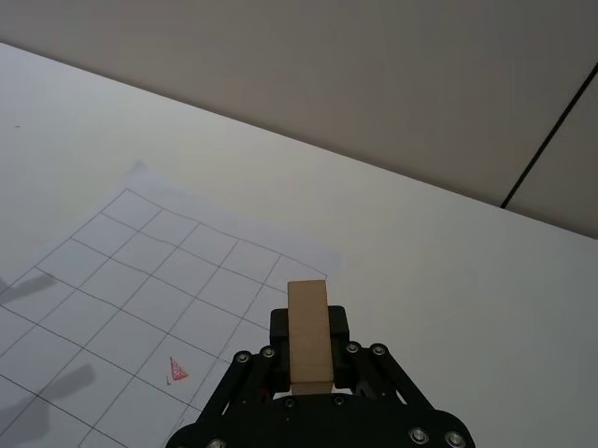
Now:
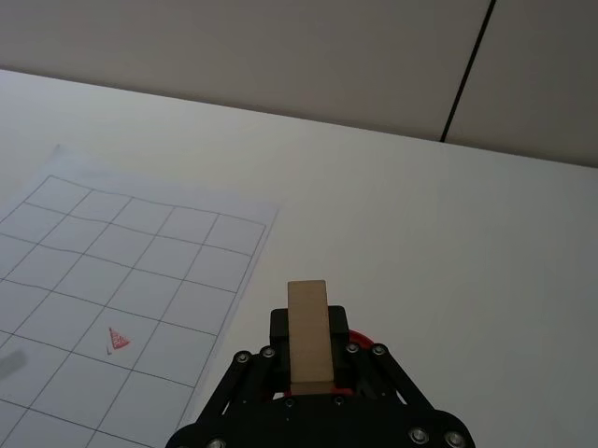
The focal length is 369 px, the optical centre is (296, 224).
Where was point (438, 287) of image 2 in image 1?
[490, 367]
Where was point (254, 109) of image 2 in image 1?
[321, 146]
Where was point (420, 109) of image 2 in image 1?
[487, 174]
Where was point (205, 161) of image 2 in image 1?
[270, 196]
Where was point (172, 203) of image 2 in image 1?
[236, 235]
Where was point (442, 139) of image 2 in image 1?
[503, 205]
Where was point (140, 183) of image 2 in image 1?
[208, 209]
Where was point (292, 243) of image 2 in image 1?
[349, 295]
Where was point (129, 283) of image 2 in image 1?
[191, 313]
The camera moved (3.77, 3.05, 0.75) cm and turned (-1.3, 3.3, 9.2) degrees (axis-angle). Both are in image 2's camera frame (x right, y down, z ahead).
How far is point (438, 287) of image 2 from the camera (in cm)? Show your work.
Match in image 1: (490, 367)
Lens distortion: small
With the camera's turn undone = (490, 367) rotated by (1.3, -3.3, -9.2) degrees = (481, 324)
Parallax in x = 481 - 438 = 43 px
Pixels from centre = 481 - 296 = 185 px
Depth = (focal length · move right - pixels from centre · move ahead) / parallax = (369 · 3.77 - 185 · 0.75) / 43 = (1391.13 - 138.75) / 43 = 1252.38 / 43 = 29.1 cm
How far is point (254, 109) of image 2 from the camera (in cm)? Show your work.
Match in image 1: (321, 146)
Lens distortion: small
With the camera's turn undone = (321, 146) rotated by (1.3, -3.3, -9.2) degrees = (286, 136)
Parallax in x = 286 - 254 = 32 px
Pixels from centre = 286 - 296 = -10 px
Depth = (focal length · move right - pixels from centre · move ahead) / parallax = (369 · 3.77 - (-10) · 0.75) / 32 = (1391.13 - (-7.5)) / 32 = 1398.63 / 32 = 43.7 cm
